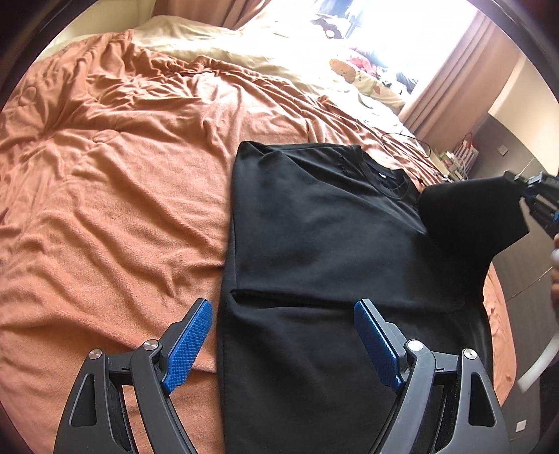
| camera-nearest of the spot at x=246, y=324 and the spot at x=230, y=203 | The spot at x=246, y=324 |
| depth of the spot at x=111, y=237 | 16.7 centimetres |
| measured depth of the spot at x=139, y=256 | 17.0 centimetres |
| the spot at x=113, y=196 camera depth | 19.7 centimetres |
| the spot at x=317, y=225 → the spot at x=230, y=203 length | 11.2 centimetres |
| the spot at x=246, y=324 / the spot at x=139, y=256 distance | 11.8 centimetres |
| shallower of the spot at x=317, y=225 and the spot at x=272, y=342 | The spot at x=272, y=342 |
